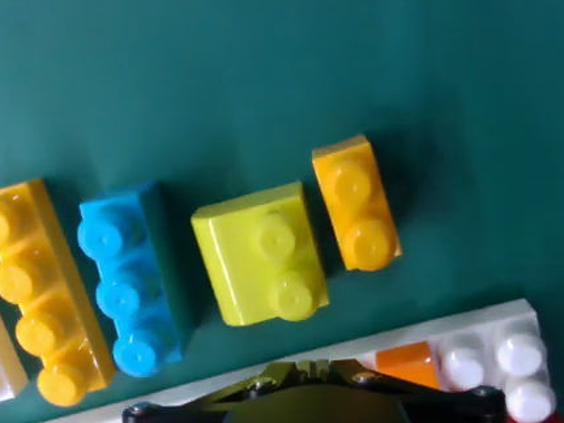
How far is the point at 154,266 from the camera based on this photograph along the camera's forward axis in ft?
1.046

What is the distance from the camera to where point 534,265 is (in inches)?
13.70

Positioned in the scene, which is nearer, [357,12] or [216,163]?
[357,12]

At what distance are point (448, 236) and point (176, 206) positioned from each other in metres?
0.163

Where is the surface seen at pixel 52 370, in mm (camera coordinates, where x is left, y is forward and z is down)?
(128, 339, 89)

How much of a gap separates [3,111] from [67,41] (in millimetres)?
56

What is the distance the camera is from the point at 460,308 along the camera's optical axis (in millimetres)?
357

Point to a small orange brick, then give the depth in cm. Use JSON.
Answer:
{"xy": [355, 206], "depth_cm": 29.6}

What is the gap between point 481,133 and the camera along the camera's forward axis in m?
0.334

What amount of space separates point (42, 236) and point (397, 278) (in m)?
0.206

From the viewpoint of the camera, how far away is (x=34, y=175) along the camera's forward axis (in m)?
0.356

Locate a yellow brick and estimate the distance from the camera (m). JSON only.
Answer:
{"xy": [264, 251], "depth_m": 0.305}

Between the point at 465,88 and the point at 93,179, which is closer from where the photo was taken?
the point at 465,88

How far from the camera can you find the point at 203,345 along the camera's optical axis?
37.3 centimetres

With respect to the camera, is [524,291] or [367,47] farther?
[524,291]

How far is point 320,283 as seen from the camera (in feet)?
1.022

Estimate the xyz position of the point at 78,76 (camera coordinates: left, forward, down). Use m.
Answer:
(0.114, 0.342, -0.076)

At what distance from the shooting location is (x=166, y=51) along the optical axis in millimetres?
335

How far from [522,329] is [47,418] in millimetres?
299
